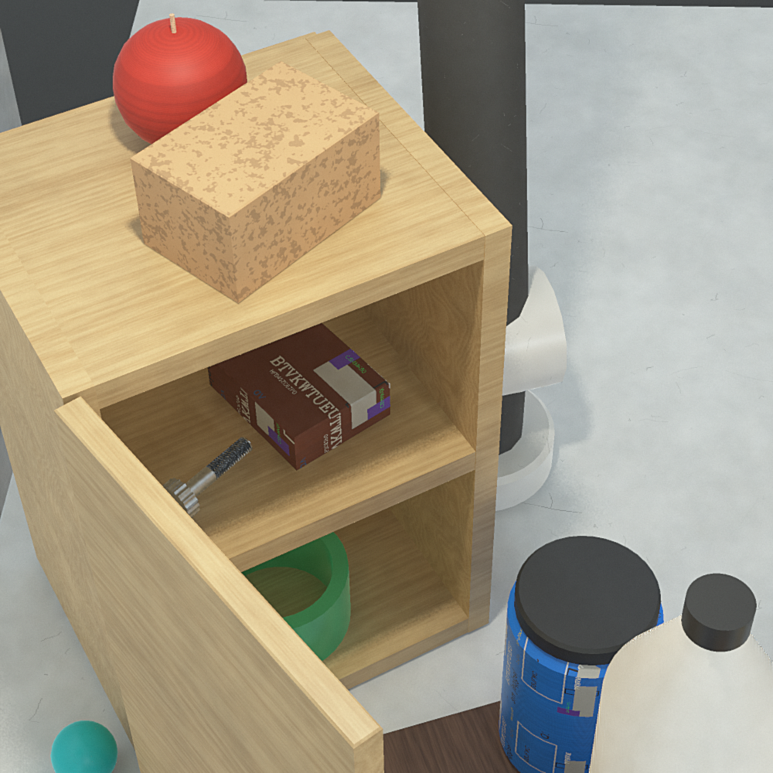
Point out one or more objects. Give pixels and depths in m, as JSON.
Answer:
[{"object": "bolt", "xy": [206, 477], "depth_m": 0.889}, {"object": "box", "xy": [304, 393], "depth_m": 0.915}]

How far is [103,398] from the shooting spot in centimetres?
74.2

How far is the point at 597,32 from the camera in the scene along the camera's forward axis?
4.993 feet

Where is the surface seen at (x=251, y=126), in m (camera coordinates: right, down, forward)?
(-0.065, -0.125, 0.776)

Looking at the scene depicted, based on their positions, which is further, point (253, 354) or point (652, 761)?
point (253, 354)

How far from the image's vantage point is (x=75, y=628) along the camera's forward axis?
1.043 m

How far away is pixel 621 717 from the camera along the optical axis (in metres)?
0.728

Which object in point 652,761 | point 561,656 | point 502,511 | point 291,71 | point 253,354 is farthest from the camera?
point 502,511

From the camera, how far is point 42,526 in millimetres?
993

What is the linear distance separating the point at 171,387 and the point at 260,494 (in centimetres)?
10.1

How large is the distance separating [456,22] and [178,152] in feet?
0.721

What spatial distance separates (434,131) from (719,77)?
1.960 ft

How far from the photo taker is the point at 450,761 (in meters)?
0.985

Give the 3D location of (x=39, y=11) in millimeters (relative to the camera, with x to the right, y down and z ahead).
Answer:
(-628, -680, 2913)

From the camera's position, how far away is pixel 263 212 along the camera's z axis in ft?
2.459

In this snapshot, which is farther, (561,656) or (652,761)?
(561,656)

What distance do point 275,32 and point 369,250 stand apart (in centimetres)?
78.8

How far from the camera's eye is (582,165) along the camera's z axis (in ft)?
4.544
